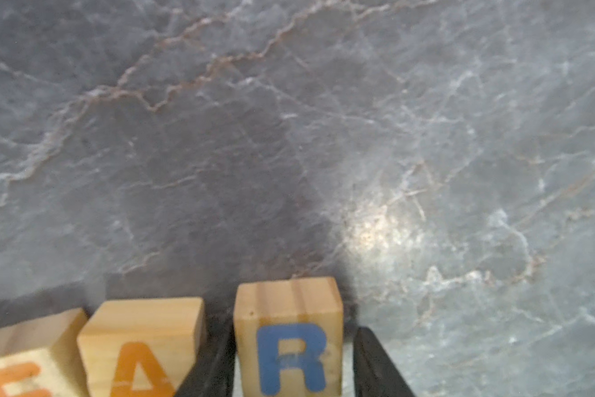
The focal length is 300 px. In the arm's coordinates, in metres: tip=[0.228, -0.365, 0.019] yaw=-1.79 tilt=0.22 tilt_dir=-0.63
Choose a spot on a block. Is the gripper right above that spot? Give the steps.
Block: at (289, 317)
Where the gripper would land: (284, 347)
Gap right in the picture ≈ 0.000 m
Gap up in the picture ≈ 0.019 m
Picture right, in the arm's axes = (cos(yaw), sin(yaw)) = (cos(-1.79), sin(-1.79)) = (-0.217, -0.976)
Picture up, in the arm's axes = (-sin(yaw), cos(yaw)) = (0.976, -0.217)
Move = gap right * picture right + gap up * picture up = 0.000 * (-0.217, -0.976) + 0.019 * (0.976, -0.217) = (0.019, -0.004) m
Target = tip + move = (0.228, -0.365) + (0.019, -0.004) = (0.247, -0.369) m
Distance to move = sqrt(0.019^2 + (-0.004)^2) = 0.019 m
Lined up (within 0.02 m)? 0.019 < 0.02, so yes
